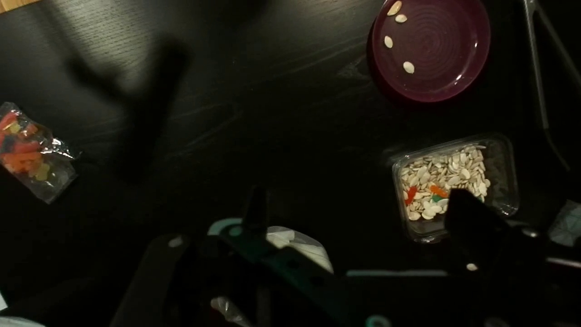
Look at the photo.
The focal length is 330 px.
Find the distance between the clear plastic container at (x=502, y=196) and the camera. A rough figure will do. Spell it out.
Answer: Fifty-three centimetres.
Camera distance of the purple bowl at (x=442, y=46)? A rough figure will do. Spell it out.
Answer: Fifty-two centimetres.
